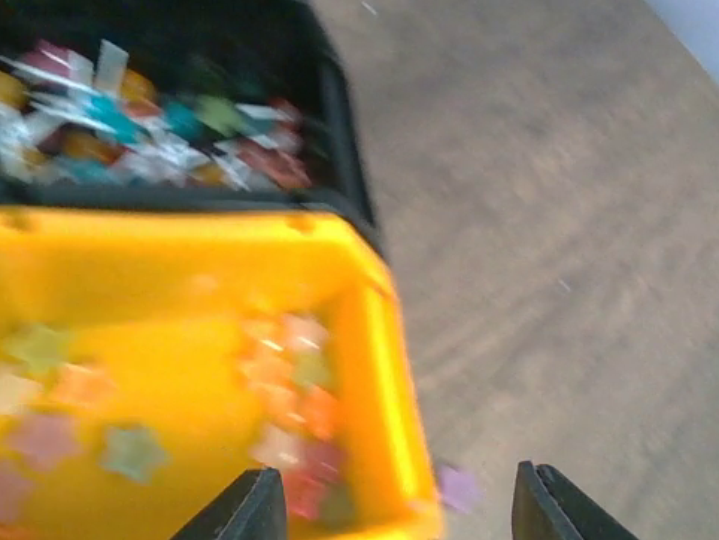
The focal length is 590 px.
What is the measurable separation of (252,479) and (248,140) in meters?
0.247

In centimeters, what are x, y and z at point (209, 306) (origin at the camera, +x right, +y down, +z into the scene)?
(-6.4, 1.6, 25.5)

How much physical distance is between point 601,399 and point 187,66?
289mm

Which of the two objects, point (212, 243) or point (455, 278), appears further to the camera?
point (455, 278)

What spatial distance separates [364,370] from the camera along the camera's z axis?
0.816 feet

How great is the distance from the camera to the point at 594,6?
1.672 feet

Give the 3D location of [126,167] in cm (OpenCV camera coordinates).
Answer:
(-10.4, -4.5, 26.9)

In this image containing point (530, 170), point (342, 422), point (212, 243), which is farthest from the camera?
point (530, 170)

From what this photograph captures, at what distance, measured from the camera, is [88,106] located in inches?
10.75

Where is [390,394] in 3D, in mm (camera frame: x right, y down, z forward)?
(13, 51, 236)

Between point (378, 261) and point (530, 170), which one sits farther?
point (530, 170)

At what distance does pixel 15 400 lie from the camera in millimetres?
224

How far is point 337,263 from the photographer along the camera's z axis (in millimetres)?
239

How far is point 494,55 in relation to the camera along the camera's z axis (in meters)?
0.428

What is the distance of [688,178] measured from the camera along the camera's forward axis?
1.497 ft

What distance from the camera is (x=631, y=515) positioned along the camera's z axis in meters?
0.307

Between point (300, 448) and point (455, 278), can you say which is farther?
point (455, 278)

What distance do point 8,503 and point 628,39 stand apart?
551 millimetres

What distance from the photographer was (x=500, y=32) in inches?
17.41

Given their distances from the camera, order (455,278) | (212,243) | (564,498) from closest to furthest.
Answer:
(564,498), (212,243), (455,278)

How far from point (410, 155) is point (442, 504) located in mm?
200

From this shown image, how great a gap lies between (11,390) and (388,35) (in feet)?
0.999

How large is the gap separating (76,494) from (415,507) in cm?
12.6
